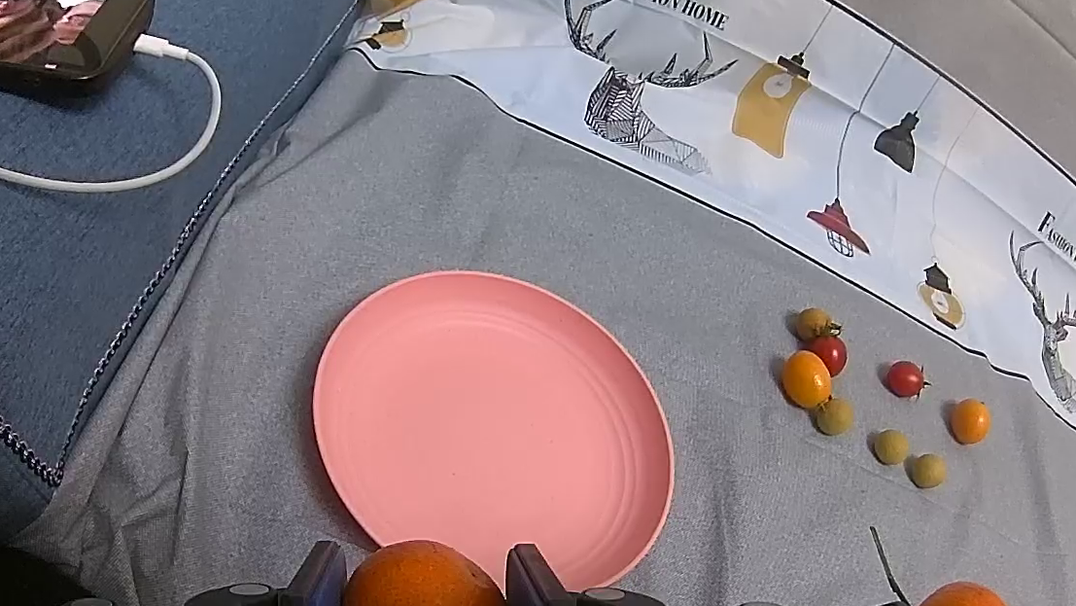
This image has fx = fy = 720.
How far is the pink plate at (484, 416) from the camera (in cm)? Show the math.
Actual size ≈ 19.7 cm
Edges: (317, 367), (672, 488)
Size in pixels = sqrt((672 - 317)^2 + (488 - 367)^2) = 375 px
Distance from the camera = focal length * actual size / size in pixels = 720 * 19.7 / 375 = 37.8 cm
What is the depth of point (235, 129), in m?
0.389
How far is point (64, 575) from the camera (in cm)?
27.2
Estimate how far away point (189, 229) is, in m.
0.372
